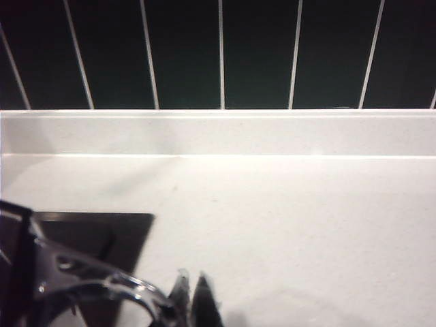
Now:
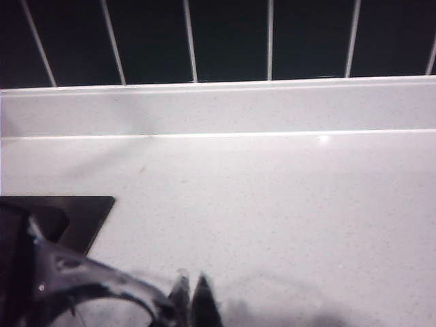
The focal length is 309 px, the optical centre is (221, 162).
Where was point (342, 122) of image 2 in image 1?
[354, 148]
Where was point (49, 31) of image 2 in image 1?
[92, 61]
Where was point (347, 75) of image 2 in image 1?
[360, 107]
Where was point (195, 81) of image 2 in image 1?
[222, 108]
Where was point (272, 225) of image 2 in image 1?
[298, 243]
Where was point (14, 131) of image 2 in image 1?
[51, 149]
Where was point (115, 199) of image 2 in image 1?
[153, 216]
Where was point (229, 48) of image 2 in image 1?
[254, 80]
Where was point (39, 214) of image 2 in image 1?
[90, 229]
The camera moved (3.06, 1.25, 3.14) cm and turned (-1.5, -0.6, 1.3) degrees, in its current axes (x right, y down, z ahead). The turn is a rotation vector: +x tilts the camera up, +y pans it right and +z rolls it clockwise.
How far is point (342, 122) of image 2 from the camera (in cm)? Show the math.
Same point in image 1: (354, 148)
Lens distortion: small
With the camera's turn undone = (354, 148) rotated by (1.5, 0.6, -1.3) degrees = (358, 137)
Shift in x = 358 - 342 = 16 px
Pixels from centre = 358 - 221 = 137 px
Depth = (focal length * move right - pixels from centre * move ahead) / shift = (309 * 3.06 - 137 * 3.14) / 16 = (945.54 - 430.18) / 16 = 515.36 / 16 = 32.2 cm
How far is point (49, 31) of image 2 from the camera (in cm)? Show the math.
Same point in image 1: (92, 61)
Lens distortion: small
With the camera's turn undone = (92, 61) rotated by (1.5, 0.6, -1.3) degrees = (92, 55)
Shift in x = 92 - 49 = 43 px
Pixels from centre = 92 - 221 = -129 px
Depth = (focal length * move right - pixels from centre * move ahead) / shift = (309 * 3.06 - (-129) * 3.14) / 43 = (945.54 - (-405.06)) / 43 = 1350.6 / 43 = 31.4 cm
